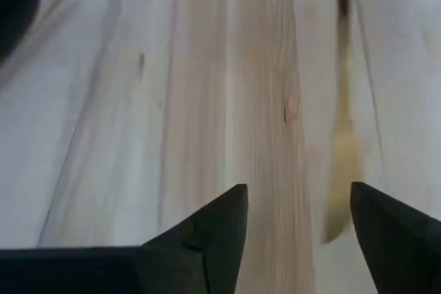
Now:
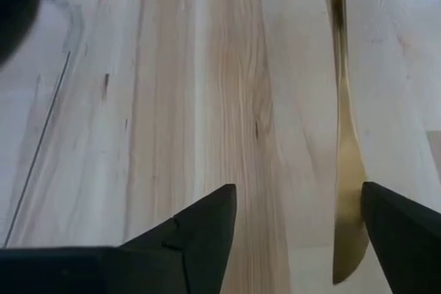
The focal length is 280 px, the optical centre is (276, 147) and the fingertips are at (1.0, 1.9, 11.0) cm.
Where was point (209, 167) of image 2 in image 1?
[239, 151]
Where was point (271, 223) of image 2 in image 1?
[297, 211]
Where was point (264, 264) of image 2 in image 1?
[289, 250]
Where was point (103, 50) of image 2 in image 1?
[139, 31]
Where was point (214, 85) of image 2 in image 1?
[245, 73]
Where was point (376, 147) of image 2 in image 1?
[398, 138]
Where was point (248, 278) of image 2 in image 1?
[274, 263]
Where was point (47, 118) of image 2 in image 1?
[86, 95]
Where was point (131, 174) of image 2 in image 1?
[165, 157]
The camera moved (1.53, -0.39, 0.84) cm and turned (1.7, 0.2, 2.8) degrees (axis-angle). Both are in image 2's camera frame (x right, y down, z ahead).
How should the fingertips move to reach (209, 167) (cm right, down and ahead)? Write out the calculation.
Match in image 1: (239, 151)
Lens distortion: small
Corrected for the turn = (239, 151) rotated by (-1.7, -0.2, -2.8) degrees = (238, 161)
Disparity in x = 238 - 209 = 29 px
Pixels from centre = 238 - 276 = -38 px
Depth = (focal length * move right - pixels from centre * move ahead) / disparity = (280 * 1.53 - (-38) * 0.84) / 29 = (428.4 - (-31.92)) / 29 = 460.32 / 29 = 15.9 cm
Right of the camera = (x - centre x) * depth / focal length = (209 - 276) * 15.9 / 280 = -3.8 cm
Down from the camera = (y - centre y) * depth / focal length = (167 - 147) * 15.9 / 280 = 1.1 cm
Offset = (right, down, depth) - fingertips = (-3.8, 1.1, 15.9) - (1.0, 1.9, 11.0) = (-4.8, -0.8, 4.9) cm
Between the fingers? no
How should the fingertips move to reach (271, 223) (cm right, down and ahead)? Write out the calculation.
Match in image 1: (297, 211)
Lens distortion: small
Corrected for the turn = (297, 211) rotated by (-1.7, -0.2, -2.8) degrees = (299, 219)
Disparity in x = 299 - 271 = 28 px
Pixels from centre = 299 - 276 = 23 px
Depth = (focal length * move right - pixels from centre * move ahead) / disparity = (280 * 1.53 - 23 * 0.84) / 28 = (428.4 - 19.32) / 28 = 409.08 / 28 = 14.6 cm
Right of the camera = (x - centre x) * depth / focal length = (271 - 276) * 14.6 / 280 = -0.3 cm
Down from the camera = (y - centre y) * depth / focal length = (223 - 147) * 14.6 / 280 = 4.0 cm
Offset = (right, down, depth) - fingertips = (-0.3, 4.0, 14.6) - (1.0, 1.9, 11.0) = (-1.3, 2.1, 3.6) cm
Between the fingers? no
